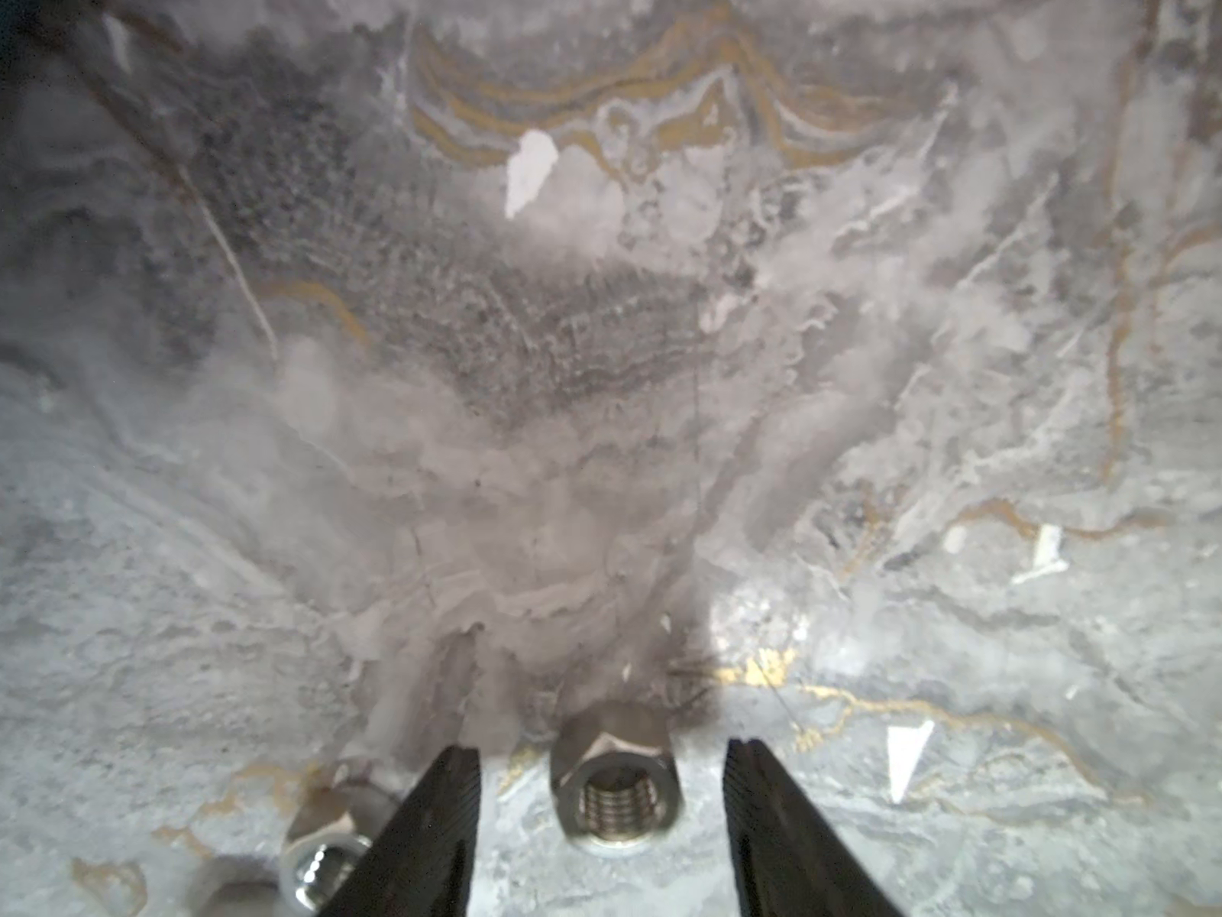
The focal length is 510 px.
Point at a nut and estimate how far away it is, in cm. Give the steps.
Location: (612, 762)
Opposite edges: (550, 786), (674, 763)
Span in pixels = √((674 - 550)² + (786 - 763)²) = 126 px
Physical span ≈ 2.4 cm
Distance = focal length · physical span / span in pixels = 510 · 2.4 / 126 = 9.7 cm
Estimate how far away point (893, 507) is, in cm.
9.6
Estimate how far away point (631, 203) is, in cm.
8.2
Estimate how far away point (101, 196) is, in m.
0.08
